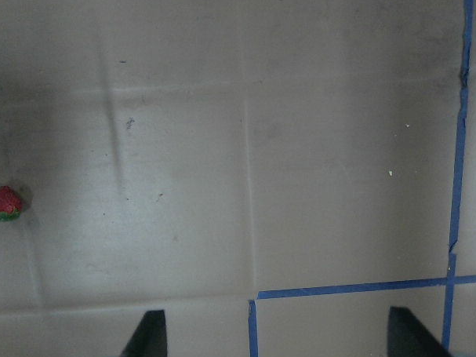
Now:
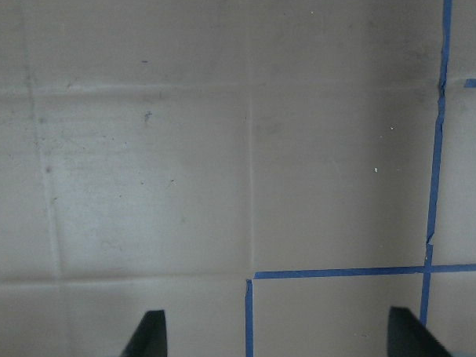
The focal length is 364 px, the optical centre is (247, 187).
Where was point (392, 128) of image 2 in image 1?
[408, 125]
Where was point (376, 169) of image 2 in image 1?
[391, 173]
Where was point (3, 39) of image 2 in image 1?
out of view
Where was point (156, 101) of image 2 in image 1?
[138, 106]
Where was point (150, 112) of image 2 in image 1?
[132, 119]
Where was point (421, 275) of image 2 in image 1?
[443, 287]
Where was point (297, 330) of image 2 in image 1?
[308, 352]
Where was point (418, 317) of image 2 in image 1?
[441, 333]
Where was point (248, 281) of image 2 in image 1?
[250, 302]
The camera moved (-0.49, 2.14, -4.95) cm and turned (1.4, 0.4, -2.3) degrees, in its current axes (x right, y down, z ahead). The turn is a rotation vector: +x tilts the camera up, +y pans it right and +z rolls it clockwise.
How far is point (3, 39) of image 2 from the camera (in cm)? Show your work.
In image 1: out of view, so can't triangulate
Estimated depth ≈ 39.5 cm
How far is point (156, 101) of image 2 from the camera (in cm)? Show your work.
In image 1: (138, 106)
Lens distortion: small
Without the rotation = (138, 106) rotated by (-1.4, -0.4, 2.3) degrees = (139, 111)
Disparity in x = 139 − 156 = -17 px
Pixels from centre = 139 − 247 = -108 px
Depth = (focal length × move right − pixels from centre × move ahead) ÷ disparity = (364 × (-0.49) − (-108) × (-4.95)) ÷ (-17) = (-178.36 − 534.6) ÷ (-17) = -712.96 ÷ (-17) = 41.9 cm
